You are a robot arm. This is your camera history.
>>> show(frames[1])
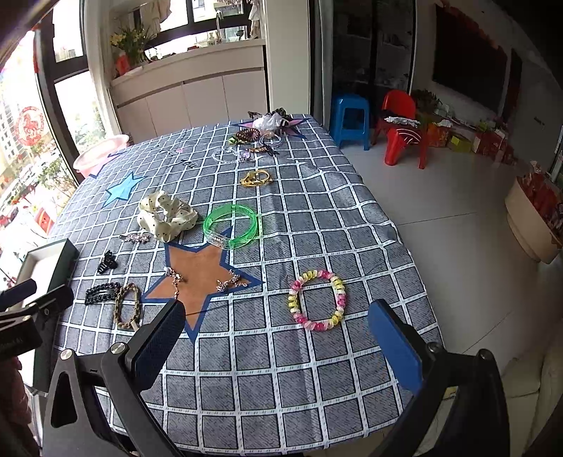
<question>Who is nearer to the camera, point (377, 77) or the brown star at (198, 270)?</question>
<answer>That's the brown star at (198, 270).</answer>
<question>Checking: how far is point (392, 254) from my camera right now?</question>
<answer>10.1 inches.</answer>
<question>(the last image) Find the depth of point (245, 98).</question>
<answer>That's 51.0 inches.</answer>
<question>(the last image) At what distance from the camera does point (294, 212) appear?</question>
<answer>The camera is 12.8 inches from point (294, 212).</answer>
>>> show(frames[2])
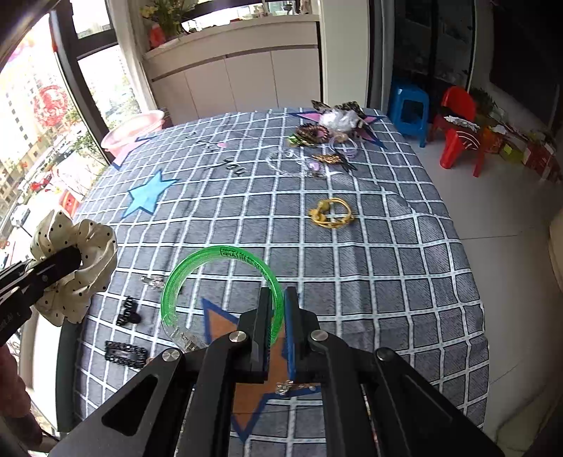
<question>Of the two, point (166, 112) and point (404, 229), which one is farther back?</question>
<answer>Point (166, 112), it's more distant.</answer>
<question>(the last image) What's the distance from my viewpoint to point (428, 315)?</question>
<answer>I'd say 7.3 inches.</answer>
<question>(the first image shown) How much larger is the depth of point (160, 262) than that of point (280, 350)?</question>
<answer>I'd say 3.0 inches.</answer>
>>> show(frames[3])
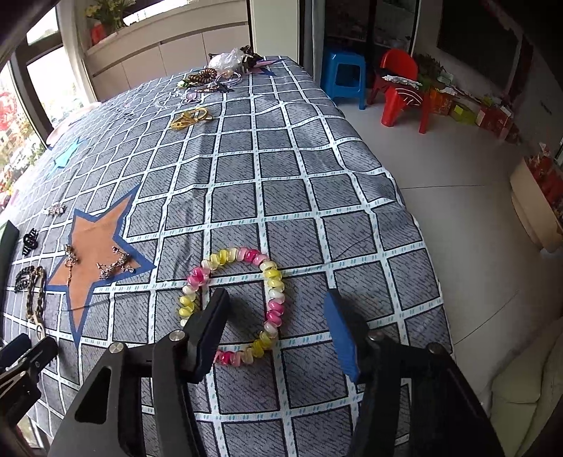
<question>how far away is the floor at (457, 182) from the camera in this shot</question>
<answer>38.4 inches.</answer>
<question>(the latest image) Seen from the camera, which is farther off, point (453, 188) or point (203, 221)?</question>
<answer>Point (453, 188) is farther.</answer>
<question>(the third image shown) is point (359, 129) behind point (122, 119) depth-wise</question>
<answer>yes</answer>
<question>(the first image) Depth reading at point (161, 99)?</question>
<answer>It's 45.2 inches away.</answer>
